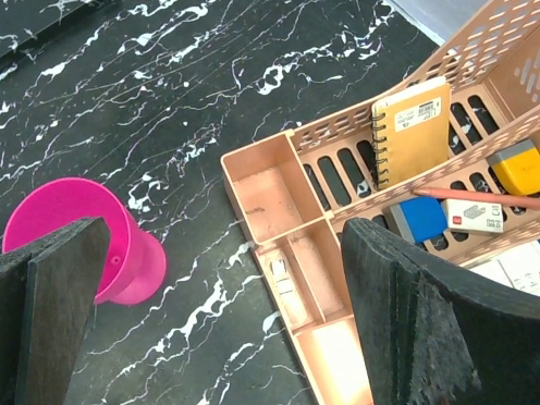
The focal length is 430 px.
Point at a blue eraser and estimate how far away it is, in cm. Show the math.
Position in the image: (418, 219)
Edges: (409, 199), (424, 241)
Apparent size = √((424 − 409)² + (241 − 199)²) = 45 px
Actual size ≈ 4.3 cm
Distance = focal length × actual size / apparent size = 430 × 4.3 / 45 = 41.1 cm
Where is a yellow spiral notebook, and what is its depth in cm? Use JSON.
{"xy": [410, 118], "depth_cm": 40.0}
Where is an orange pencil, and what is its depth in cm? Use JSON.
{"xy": [529, 203], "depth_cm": 43.2}
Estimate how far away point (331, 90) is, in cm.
48.8
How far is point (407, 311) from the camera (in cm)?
9.6
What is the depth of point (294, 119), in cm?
47.8
